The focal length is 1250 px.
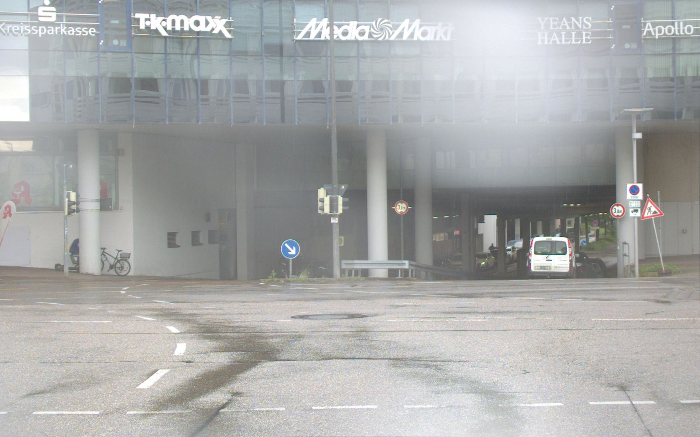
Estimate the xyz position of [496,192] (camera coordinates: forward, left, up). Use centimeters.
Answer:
(6742, -804, 117)

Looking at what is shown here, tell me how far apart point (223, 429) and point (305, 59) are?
38296 mm

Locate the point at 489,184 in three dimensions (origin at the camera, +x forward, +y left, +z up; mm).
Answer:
(57443, -6540, 1374)

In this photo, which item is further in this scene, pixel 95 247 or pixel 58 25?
pixel 95 247

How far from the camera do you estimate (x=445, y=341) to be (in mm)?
15300

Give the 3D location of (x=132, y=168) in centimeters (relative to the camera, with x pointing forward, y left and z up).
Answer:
(4969, 857, 183)

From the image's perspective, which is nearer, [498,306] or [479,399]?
[479,399]

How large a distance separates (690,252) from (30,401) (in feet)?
157

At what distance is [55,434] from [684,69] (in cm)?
4183

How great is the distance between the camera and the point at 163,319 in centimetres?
2013

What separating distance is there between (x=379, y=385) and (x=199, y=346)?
4.77m

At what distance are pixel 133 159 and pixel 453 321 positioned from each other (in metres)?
33.1

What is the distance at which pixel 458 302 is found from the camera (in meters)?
23.3

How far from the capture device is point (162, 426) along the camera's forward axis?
29.5 ft

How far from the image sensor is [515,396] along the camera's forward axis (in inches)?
411

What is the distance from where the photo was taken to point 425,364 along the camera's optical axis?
12.5 metres

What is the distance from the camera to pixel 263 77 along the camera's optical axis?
45976 mm

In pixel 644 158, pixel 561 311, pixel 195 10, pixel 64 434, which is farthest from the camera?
pixel 644 158

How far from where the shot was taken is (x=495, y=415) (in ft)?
30.5

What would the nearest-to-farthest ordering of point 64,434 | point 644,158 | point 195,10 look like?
1. point 64,434
2. point 195,10
3. point 644,158

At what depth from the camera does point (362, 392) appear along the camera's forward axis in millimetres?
10639

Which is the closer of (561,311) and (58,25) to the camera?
(561,311)

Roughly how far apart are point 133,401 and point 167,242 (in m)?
42.1
